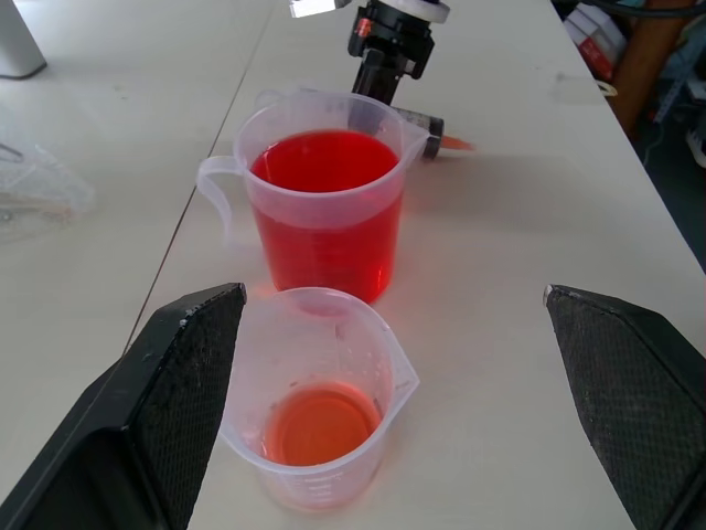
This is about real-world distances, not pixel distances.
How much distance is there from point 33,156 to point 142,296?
189 mm

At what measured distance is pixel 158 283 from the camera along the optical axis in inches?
11.70

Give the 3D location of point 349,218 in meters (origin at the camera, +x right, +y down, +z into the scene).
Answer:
(-0.002, -0.025, 0.218)

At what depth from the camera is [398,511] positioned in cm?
21.0

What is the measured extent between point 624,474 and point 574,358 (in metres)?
0.02

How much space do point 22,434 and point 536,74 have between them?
541mm

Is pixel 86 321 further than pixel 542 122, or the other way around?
pixel 542 122

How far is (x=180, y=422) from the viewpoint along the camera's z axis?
0.07 meters

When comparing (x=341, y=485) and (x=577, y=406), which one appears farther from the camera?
(x=341, y=485)

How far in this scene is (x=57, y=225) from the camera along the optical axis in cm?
33.0

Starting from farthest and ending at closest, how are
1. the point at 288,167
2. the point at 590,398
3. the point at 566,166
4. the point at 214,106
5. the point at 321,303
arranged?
the point at 214,106 → the point at 566,166 → the point at 288,167 → the point at 321,303 → the point at 590,398

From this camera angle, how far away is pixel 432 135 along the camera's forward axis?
0.35 m

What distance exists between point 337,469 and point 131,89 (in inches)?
17.93

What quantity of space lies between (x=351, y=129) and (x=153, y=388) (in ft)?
0.75

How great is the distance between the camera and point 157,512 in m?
0.06

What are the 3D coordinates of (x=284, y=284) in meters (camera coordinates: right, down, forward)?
(-0.042, 0.010, 0.268)

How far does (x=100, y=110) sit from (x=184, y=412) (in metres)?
0.46

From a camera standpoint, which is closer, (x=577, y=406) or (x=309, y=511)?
(x=577, y=406)

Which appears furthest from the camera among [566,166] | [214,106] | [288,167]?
[214,106]

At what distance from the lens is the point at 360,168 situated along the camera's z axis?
26.8 cm

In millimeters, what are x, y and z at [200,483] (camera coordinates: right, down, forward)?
(-26, 37, 74)

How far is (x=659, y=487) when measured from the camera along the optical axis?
0.07 m

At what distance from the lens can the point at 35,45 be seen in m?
0.47
